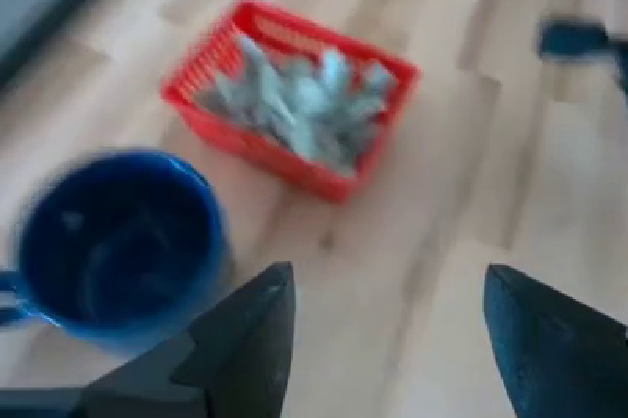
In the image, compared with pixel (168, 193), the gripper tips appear lower.
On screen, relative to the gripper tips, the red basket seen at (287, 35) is higher.
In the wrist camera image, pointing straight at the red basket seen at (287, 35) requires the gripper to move up.
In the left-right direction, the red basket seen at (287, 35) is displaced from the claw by 0.056m to the left.
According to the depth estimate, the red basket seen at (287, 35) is 0.393m from the camera.
